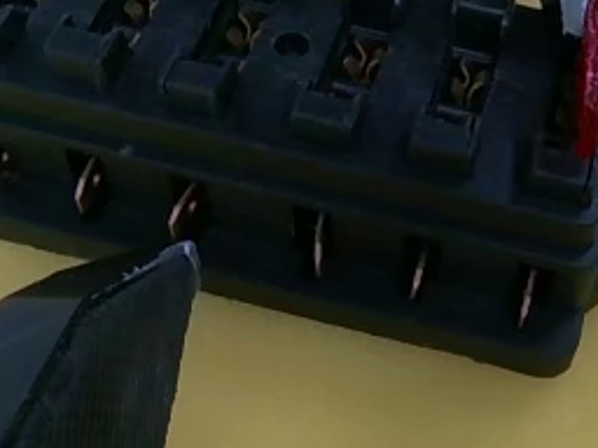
Q1. Point to the fuse box, then give the depth in mm. Answer None if you can't see it.
A1. [286, 148], 117 millimeters

Q2. What's the camera's distance to the spot at pixel [71, 117]? Reply in plain English.
A2. In camera coordinates, the spot at pixel [71, 117] has a depth of 125 millimeters.

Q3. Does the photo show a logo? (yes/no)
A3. No.

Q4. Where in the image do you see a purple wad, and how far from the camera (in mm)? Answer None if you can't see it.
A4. None

